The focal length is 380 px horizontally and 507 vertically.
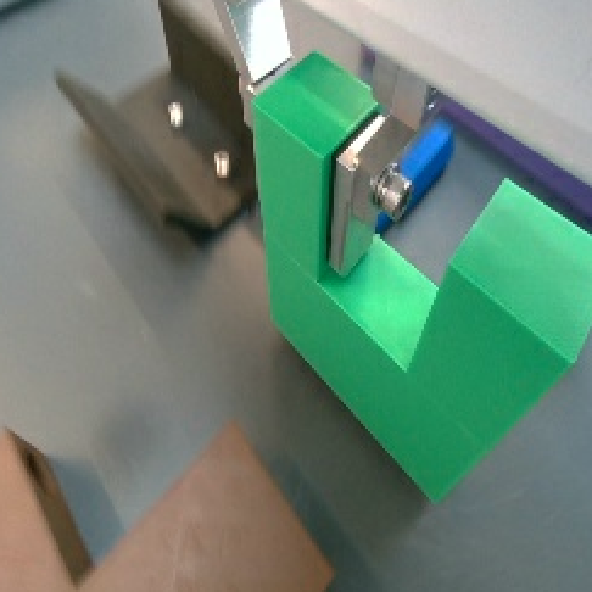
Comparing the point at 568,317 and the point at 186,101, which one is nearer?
the point at 568,317

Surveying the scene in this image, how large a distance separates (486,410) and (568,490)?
110mm

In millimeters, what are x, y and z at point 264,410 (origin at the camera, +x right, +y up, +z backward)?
(-16, -43, -191)

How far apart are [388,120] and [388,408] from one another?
8.3cm

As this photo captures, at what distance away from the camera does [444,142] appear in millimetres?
244

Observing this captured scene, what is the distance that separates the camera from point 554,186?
0.248 metres

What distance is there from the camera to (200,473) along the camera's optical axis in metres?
0.148

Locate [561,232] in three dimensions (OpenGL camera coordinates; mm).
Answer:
(68, 12, -97)

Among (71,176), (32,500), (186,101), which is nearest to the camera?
(32,500)

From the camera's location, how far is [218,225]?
0.231 meters

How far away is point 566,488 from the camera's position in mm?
179

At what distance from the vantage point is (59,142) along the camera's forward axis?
0.264m

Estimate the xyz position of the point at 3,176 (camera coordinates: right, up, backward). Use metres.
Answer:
(-0.196, 0.060, -0.250)

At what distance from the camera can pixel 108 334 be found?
20.5 cm

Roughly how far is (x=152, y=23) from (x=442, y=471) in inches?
13.52

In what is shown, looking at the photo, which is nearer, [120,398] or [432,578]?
[432,578]

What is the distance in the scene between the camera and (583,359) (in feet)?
0.680

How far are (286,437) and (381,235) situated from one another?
0.112m

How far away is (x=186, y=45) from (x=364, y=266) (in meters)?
0.191

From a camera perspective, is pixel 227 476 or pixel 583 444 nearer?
pixel 227 476

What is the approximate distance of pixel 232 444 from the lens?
0.153 m

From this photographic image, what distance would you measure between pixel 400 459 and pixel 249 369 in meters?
0.081

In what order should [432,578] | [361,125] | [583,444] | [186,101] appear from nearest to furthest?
[361,125]
[432,578]
[583,444]
[186,101]
